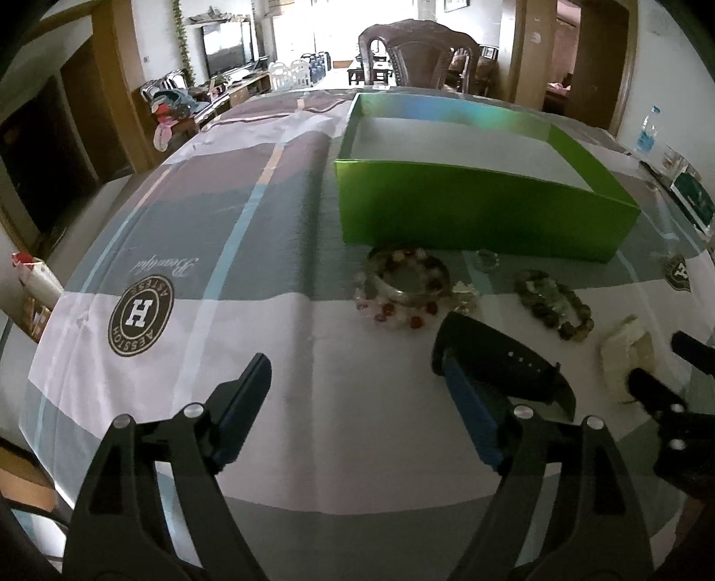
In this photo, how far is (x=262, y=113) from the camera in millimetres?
471

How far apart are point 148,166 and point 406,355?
11.265ft

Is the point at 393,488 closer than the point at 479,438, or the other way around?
the point at 479,438

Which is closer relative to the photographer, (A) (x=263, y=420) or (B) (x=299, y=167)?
(A) (x=263, y=420)

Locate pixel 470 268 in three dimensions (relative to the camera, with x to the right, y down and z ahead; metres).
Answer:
(0.086, -0.011, 0.197)

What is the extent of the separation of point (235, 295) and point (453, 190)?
0.169m

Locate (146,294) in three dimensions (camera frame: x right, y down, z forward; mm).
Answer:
(-187, 10, 191)

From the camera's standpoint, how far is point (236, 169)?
314mm

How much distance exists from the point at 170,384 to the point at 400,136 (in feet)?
1.134

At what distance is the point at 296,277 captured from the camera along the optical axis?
194 millimetres

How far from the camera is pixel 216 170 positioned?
1.053ft

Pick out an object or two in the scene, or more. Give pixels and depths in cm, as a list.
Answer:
- desk (179, 250): 22.3 cm

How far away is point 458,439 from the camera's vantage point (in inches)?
4.87

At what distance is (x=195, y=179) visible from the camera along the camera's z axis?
12.32 inches

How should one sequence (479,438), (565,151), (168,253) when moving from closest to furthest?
(479,438) → (168,253) → (565,151)

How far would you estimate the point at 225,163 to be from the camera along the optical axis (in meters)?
0.331

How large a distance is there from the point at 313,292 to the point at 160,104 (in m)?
3.087

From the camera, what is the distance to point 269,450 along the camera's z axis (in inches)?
4.84
